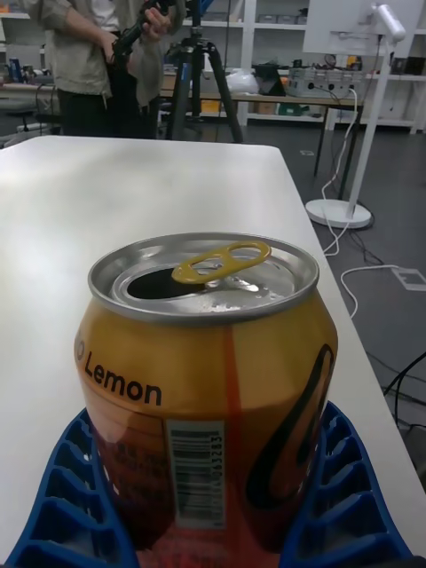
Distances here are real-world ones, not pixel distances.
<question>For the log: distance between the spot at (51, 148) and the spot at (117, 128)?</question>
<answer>0.73 meters</answer>
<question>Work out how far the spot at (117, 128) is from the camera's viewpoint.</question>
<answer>1.40 meters</answer>
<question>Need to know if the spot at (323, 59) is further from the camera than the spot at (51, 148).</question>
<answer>yes</answer>
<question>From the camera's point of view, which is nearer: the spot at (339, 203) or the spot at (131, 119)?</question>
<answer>the spot at (131, 119)</answer>
